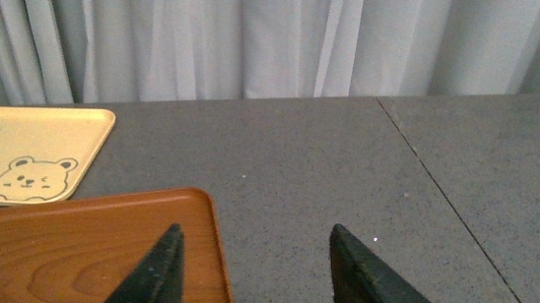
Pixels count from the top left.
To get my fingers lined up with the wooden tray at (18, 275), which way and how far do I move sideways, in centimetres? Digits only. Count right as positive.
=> -21.1
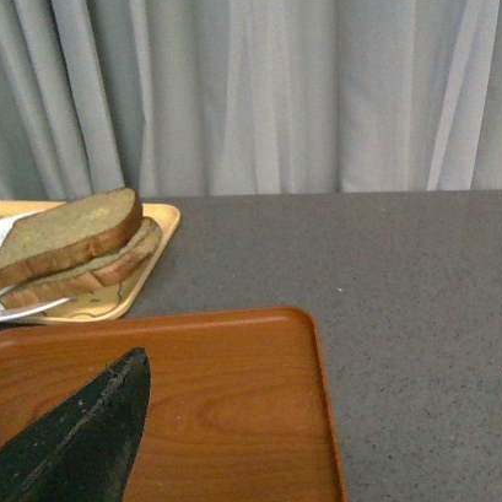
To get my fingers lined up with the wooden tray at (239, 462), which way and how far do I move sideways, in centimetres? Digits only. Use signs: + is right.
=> -5.9
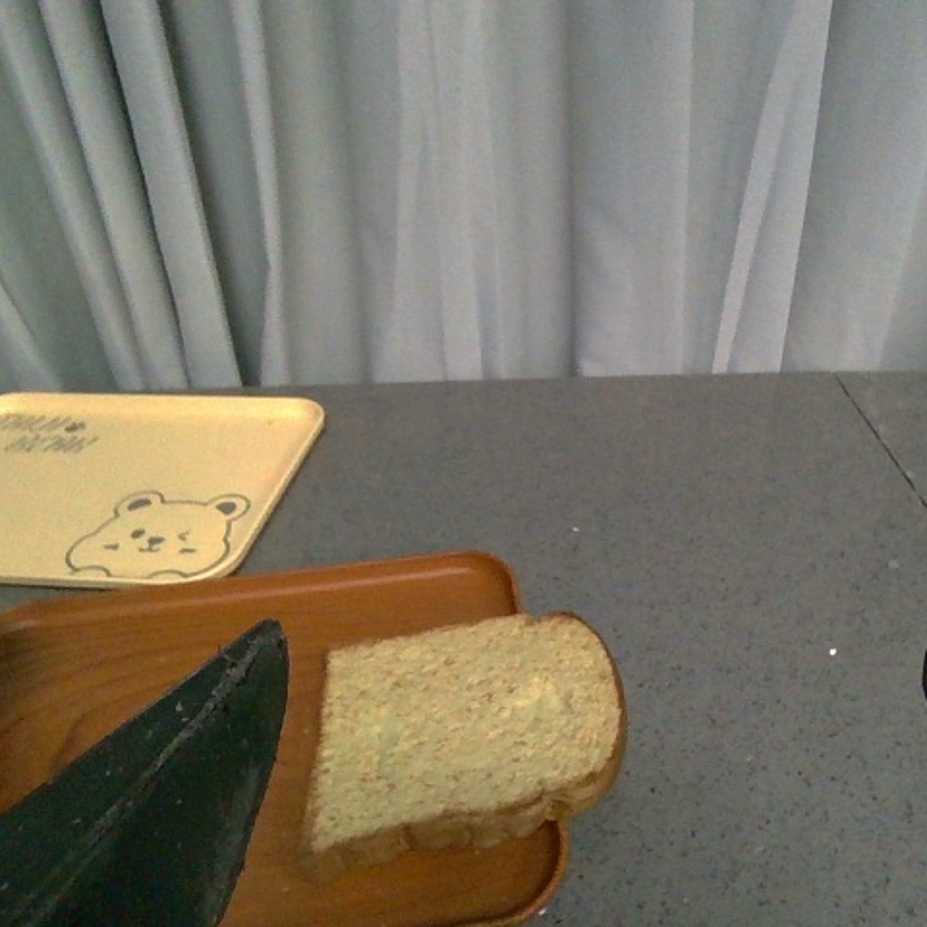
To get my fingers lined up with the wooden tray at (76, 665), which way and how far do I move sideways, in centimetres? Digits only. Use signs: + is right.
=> -26.2
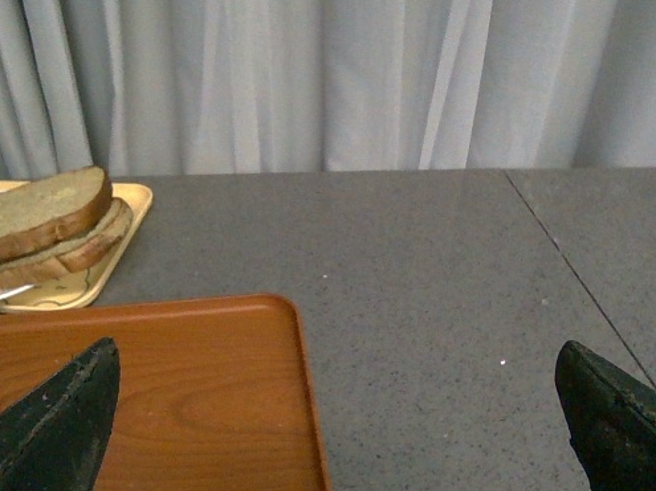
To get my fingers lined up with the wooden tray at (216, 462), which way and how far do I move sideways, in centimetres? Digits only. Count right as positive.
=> -5.9
